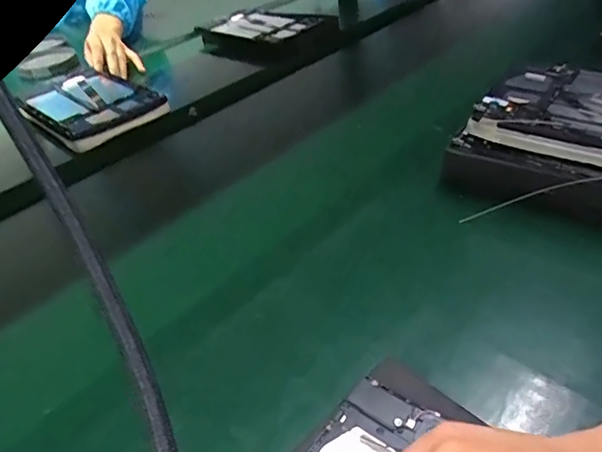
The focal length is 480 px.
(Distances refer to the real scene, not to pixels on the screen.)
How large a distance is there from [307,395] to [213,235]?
667 millimetres

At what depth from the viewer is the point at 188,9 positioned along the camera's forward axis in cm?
120.2

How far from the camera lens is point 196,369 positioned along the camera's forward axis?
358 millimetres

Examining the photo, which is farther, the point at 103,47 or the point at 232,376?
the point at 103,47

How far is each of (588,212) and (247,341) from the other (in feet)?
1.036

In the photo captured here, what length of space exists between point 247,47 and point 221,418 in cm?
74.3

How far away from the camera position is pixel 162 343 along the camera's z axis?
0.367 metres

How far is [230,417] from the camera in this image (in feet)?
1.103

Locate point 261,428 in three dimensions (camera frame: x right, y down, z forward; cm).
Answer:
(-2.7, 13.9, 32.8)

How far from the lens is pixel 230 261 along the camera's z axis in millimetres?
943

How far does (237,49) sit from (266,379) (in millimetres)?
740

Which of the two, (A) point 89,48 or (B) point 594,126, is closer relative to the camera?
(B) point 594,126

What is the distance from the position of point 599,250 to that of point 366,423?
0.958ft

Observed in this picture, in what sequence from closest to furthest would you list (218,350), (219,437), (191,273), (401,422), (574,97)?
(401,422) < (219,437) < (218,350) < (574,97) < (191,273)

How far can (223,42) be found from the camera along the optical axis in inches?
36.93

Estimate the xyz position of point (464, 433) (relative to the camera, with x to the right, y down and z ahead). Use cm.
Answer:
(7.3, 9.2, 21.3)

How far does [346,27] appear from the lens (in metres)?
1.363

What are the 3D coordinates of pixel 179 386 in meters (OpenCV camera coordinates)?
(-0.089, 0.118, 0.351)

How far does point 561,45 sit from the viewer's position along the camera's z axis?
719mm

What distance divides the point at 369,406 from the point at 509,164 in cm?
27.6

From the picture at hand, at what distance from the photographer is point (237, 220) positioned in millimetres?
945

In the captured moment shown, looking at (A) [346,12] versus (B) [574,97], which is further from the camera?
(A) [346,12]

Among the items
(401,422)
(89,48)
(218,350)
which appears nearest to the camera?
(401,422)
